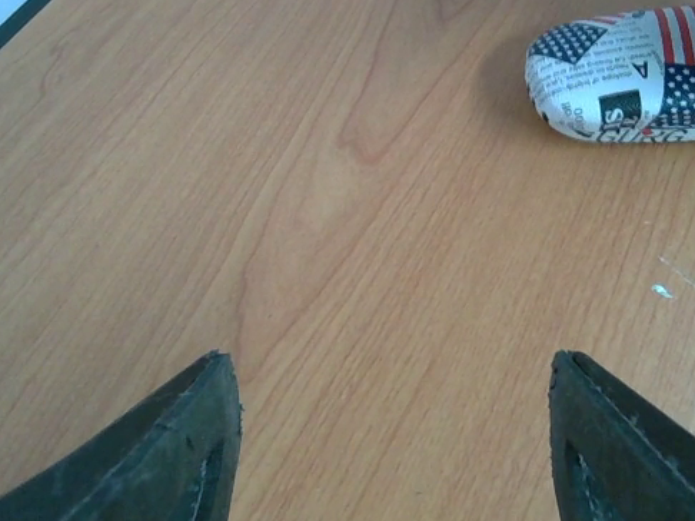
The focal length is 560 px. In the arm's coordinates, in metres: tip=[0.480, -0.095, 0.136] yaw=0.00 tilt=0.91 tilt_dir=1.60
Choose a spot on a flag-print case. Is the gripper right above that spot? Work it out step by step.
Flag-print case: pixel (679, 75)
Going straight down, the gripper lands at: (405, 433)
Offset right in the image ≈ 0.111 m
Offset up in the image ≈ 0.127 m
Image right, in the arm's axes = (cos(yaw), sin(yaw)) = (cos(0.00), sin(0.00)) = (1.000, 0.000)
Image up, in the arm's axes = (-sin(yaw), cos(yaw)) = (0.000, 1.000)
Move = offset right · image right + offset up · image up = 0.111 · (1.000, 0.000) + 0.127 · (0.000, 1.000) = (0.111, 0.127) m
Target = tip + move = (0.480, -0.095) + (0.111, 0.127) = (0.591, 0.032) m
Distance to move = √(0.111² + 0.127²) = 0.169 m
Lined up (within 0.02 m)? 0.169 ≥ 0.02, so no
